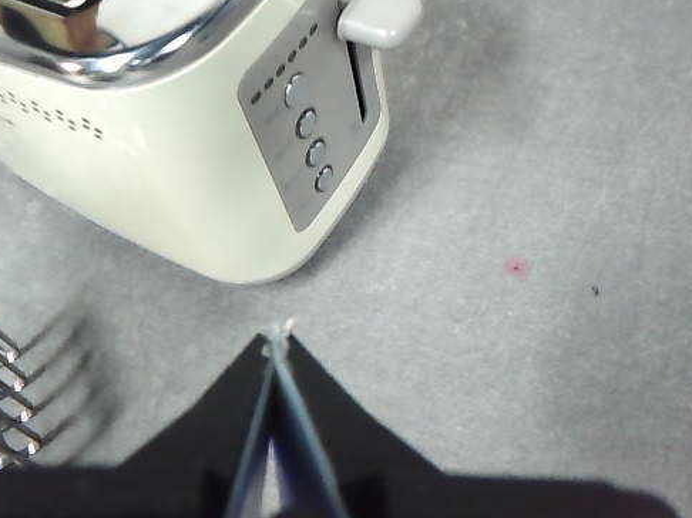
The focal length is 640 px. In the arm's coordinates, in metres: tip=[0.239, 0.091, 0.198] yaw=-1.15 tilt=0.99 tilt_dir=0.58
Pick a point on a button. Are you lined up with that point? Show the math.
Button: at (308, 120)
Where the gripper would land if lowered vertically: (376, 515)
Offset right in the picture ≈ -0.008 m
Offset up in the picture ≈ 0.136 m
Picture right, in the arm's axes = (cos(yaw), sin(yaw)) = (cos(-1.15), sin(-1.15)) = (0.408, -0.913)
Picture up, in the arm's axes = (-sin(yaw), cos(yaw)) = (0.913, 0.408)
Move = offset right · picture right + offset up · picture up = -0.008 · (0.408, -0.913) + 0.136 · (0.913, 0.408) = (0.121, 0.063) m
Target = tip + move = (0.239, 0.091) + (0.121, 0.063) = (0.360, 0.154) m
Length of the move = √(0.121² + 0.063²) = 0.136 m
Lined up (within 0.02 m)? 0.136 ≥ 0.02, so no
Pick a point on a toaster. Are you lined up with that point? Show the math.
Toaster: at (210, 123)
Where the gripper would land if lowered vertically: (376, 515)
Offset right in the picture ≈ -0.037 m
Offset up in the picture ≈ 0.105 m
Picture right, in the arm's axes = (cos(yaw), sin(yaw)) = (cos(-1.15), sin(-1.15)) = (0.408, -0.913)
Picture up, in the arm's axes = (-sin(yaw), cos(yaw)) = (0.913, 0.408)
Move = offset right · picture right + offset up · picture up = -0.037 · (0.408, -0.913) + 0.105 · (0.913, 0.408) = (0.081, 0.077) m
Target = tip + move = (0.239, 0.091) + (0.081, 0.077) = (0.320, 0.168) m
Length of the move = √(0.081² + 0.077²) = 0.112 m
Lined up (within 0.02 m)? 0.112 ≥ 0.02, so no
